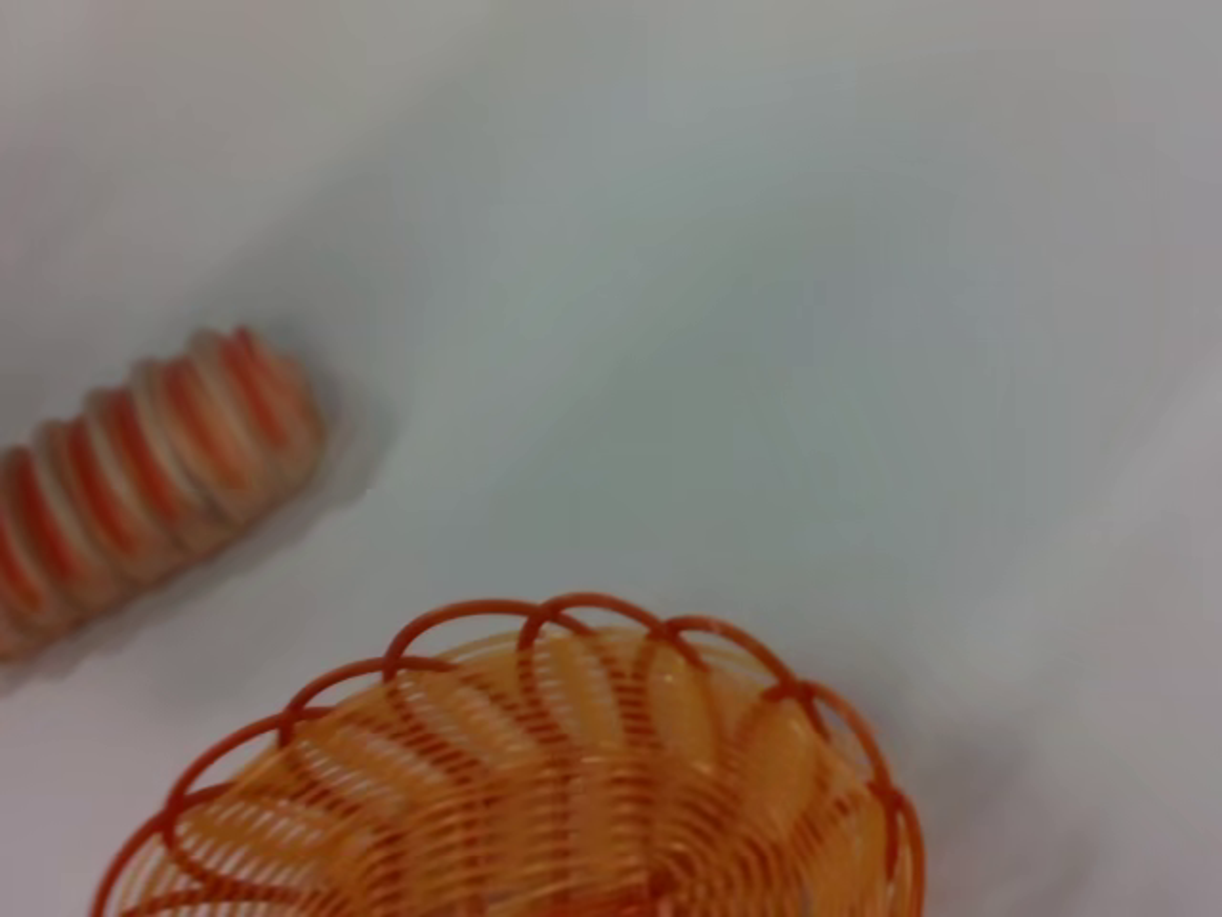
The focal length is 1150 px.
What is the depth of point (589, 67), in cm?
41.6
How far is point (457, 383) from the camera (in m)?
0.363
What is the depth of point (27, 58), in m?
0.526
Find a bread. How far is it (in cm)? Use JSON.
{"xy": [134, 480], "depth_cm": 34.4}
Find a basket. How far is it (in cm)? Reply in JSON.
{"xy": [556, 767], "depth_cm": 28.1}
